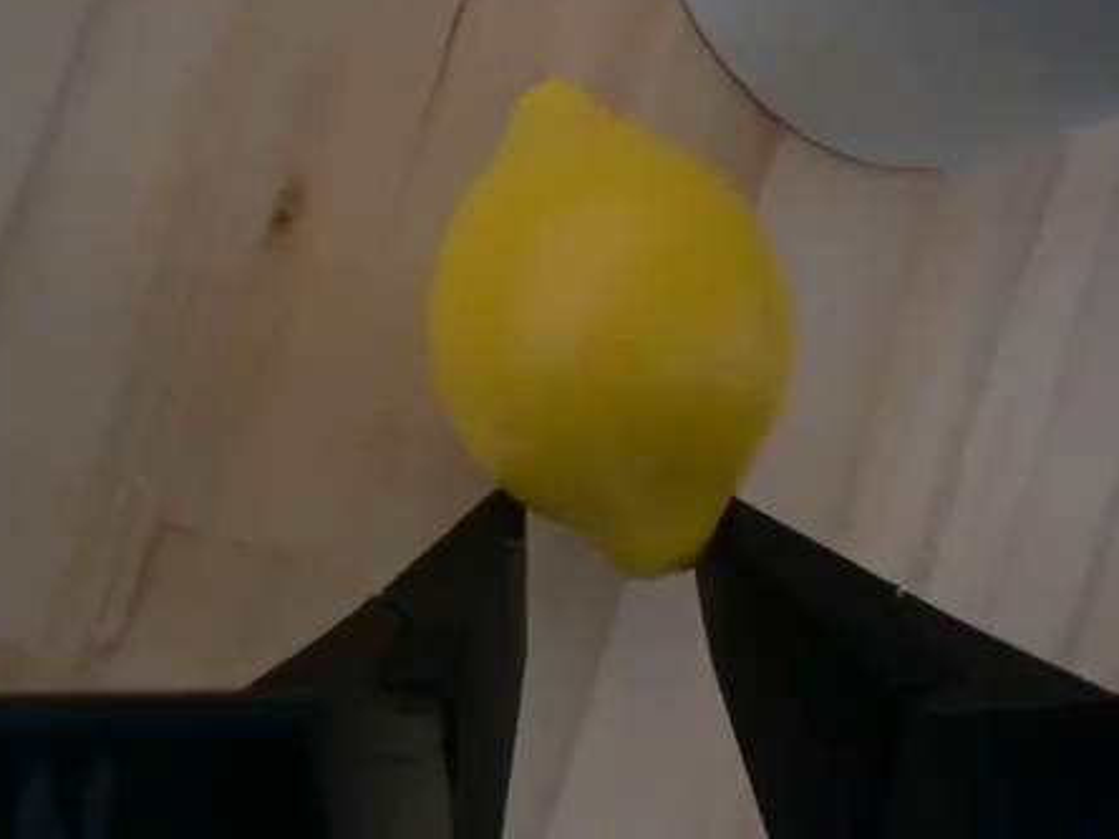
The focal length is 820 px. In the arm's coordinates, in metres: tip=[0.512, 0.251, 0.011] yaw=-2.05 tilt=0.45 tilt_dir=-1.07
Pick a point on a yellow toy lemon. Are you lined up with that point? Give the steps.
Yellow toy lemon: at (611, 311)
Spot straight below the gripper: (615, 536)
Error right in the picture ≈ -0.006 m
Error up in the picture ≈ 0.029 m
Picture right, in the arm's axes = (cos(yaw), sin(yaw)) = (cos(-2.05), sin(-2.05)) = (-0.461, -0.887)
Picture up, in the arm's axes = (-sin(yaw), cos(yaw)) = (0.887, -0.461)
Move = error right * picture right + error up * picture up = -0.006 * (-0.461, -0.887) + 0.029 * (0.887, -0.461) = (0.028, -0.008) m
New position = tip + move = (0.512, 0.251) + (0.028, -0.008) = (0.540, 0.243) m
Length of the move = sqrt(0.028^2 + (-0.008)^2) = 0.029 m
Lined up (within 0.02 m)? 0.029 >= 0.02, so no
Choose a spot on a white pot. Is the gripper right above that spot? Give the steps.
White pot: at (928, 44)
Spot straight below the gripper: (615, 536)
Error right in the picture ≈ 0.037 m
Error up in the picture ≈ 0.063 m
Picture right, in the arm's axes = (cos(yaw), sin(yaw)) = (cos(-2.05), sin(-2.05)) = (-0.461, -0.887)
Picture up, in the arm's axes = (-sin(yaw), cos(yaw)) = (0.887, -0.461)
Move = error right * picture right + error up * picture up = 0.037 * (-0.461, -0.887) + 0.063 * (0.887, -0.461) = (0.039, -0.062) m
New position = tip + move = (0.512, 0.251) + (0.039, -0.062) = (0.551, 0.189) m
Length of the move = sqrt(0.039^2 + (-0.062)^2) = 0.073 m
Lined up (within 0.02 m)? 0.073 >= 0.02, so no
